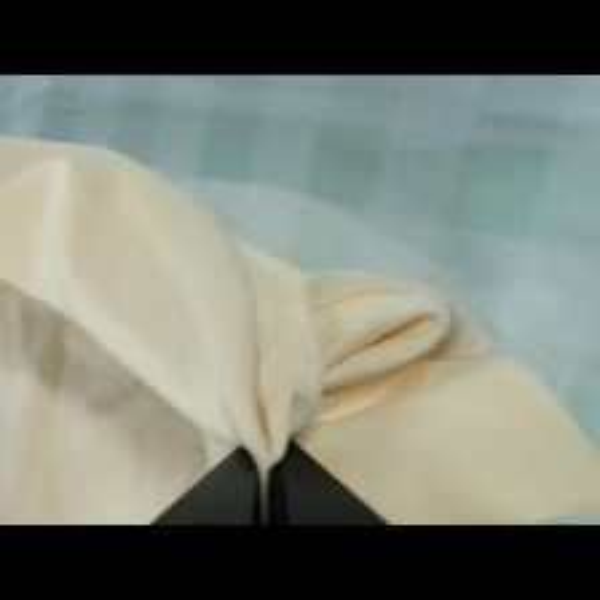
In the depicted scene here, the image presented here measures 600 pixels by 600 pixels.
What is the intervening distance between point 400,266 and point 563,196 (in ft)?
0.252

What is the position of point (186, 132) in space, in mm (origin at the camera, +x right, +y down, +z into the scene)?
(-46, -124, 376)

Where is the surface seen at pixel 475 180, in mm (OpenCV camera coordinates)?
(99, -71, 282)

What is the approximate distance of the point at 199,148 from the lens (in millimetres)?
370

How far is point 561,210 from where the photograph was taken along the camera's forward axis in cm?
26.3

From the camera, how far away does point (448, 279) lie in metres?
0.291

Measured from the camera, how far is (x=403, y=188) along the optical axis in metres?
0.302

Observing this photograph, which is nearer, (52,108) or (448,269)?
(448,269)

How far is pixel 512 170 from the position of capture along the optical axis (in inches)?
10.76

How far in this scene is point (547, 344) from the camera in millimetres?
269

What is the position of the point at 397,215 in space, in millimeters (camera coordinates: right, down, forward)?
(68, -59, 304)

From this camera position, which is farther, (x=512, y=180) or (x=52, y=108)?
(x=52, y=108)

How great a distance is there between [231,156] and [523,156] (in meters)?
0.161

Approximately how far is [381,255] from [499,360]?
7.8cm

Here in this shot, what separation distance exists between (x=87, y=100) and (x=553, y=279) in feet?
1.052

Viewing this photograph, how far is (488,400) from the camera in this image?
0.256m

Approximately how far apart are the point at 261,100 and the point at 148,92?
89 mm

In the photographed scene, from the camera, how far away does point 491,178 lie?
0.279m

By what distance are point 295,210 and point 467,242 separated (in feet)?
0.310

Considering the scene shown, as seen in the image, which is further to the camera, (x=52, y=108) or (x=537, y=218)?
(x=52, y=108)

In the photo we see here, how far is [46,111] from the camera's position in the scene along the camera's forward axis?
1.446 ft
